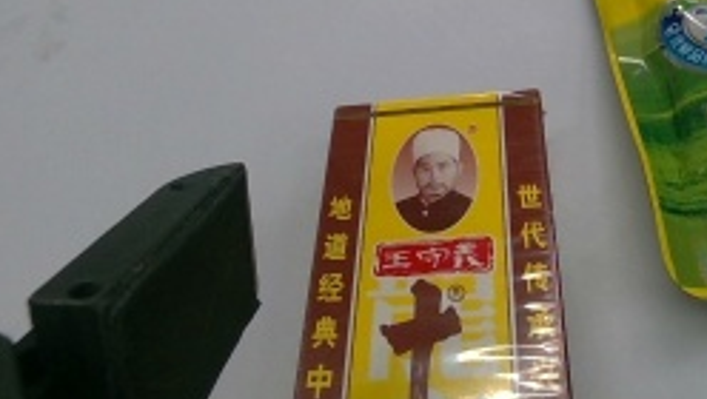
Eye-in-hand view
(1) Depth of the spot at (118, 260) from the viewer?
Solution: about 7.5 cm
(2) Find the depth of the spot at (246, 4).
Solution: about 25.3 cm
(3) How far does the spot at (486, 183) lie from the point of view of this shot?
Solution: about 15.2 cm
(4) Looking at this photo, is the spot at (38, 223) farther from the camera than the spot at (349, 292)? (Y/N)
Solution: Y
(5) Between the spot at (246, 4) and the spot at (38, 223), what's the distance?
Solution: about 11.0 cm
(6) How far does the spot at (525, 49) lie from the point of view of this shot?
Solution: about 20.3 cm
